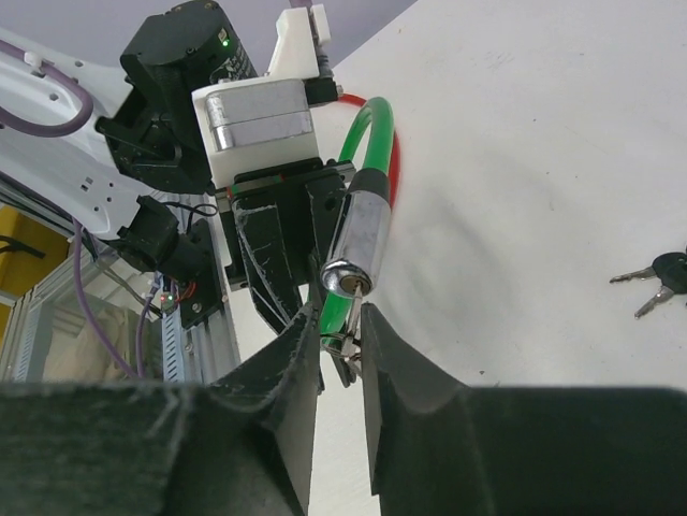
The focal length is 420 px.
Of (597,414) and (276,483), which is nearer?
(597,414)

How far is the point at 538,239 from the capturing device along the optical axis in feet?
1.269

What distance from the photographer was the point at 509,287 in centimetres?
37.8

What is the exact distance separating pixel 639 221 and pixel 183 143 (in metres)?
0.368

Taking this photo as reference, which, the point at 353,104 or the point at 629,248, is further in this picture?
the point at 353,104

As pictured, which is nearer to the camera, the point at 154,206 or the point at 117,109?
the point at 117,109

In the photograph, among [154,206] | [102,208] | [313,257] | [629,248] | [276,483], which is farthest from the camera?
[154,206]

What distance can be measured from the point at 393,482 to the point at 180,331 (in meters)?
0.578

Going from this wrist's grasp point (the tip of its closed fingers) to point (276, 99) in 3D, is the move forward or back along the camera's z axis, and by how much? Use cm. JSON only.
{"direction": "forward", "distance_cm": 2.4}

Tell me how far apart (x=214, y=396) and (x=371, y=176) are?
5.86 inches

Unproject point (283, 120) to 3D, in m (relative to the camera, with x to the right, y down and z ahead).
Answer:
(-0.026, -0.059, 0.176)

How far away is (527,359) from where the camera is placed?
1.115 feet

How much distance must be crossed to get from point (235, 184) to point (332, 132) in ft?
1.459

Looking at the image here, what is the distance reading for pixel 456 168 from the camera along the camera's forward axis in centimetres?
47.9

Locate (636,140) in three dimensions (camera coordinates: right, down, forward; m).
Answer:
(0.271, -0.112, 0.385)

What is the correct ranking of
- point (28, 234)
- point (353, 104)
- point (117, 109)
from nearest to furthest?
point (117, 109), point (353, 104), point (28, 234)

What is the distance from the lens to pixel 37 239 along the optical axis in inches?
106.09

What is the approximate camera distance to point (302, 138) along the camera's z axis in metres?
0.220

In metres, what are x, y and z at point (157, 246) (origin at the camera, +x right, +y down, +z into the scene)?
(-0.243, -0.018, 0.539)

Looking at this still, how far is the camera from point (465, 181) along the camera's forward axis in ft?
1.521

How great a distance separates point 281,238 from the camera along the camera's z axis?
0.735 ft

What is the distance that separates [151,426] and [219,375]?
20.25 inches

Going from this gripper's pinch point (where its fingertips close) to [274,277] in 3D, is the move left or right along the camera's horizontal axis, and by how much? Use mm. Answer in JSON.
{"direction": "left", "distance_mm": 38}

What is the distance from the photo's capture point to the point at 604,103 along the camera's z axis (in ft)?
1.385

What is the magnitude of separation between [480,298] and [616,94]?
256 millimetres

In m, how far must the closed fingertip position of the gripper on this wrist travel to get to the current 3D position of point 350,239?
0.026

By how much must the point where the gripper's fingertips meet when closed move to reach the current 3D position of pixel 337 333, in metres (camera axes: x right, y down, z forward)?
(-0.003, 0.023, 0.084)
